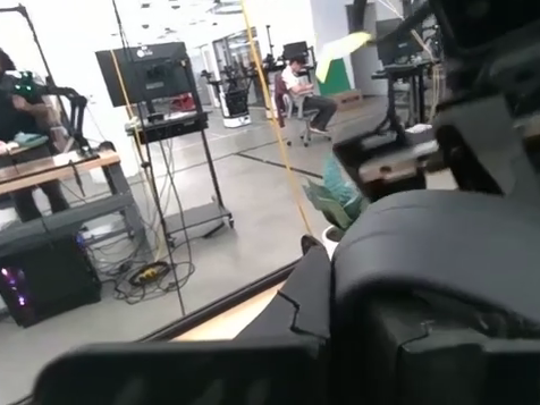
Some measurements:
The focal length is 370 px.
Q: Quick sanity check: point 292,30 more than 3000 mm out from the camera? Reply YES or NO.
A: YES
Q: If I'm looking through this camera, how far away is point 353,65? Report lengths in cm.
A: 532.0 cm
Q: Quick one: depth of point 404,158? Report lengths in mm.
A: 188 mm
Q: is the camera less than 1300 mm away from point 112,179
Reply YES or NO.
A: NO
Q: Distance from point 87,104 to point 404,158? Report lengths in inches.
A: 123.8 in
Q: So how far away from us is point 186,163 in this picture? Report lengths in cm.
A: 446.6 cm
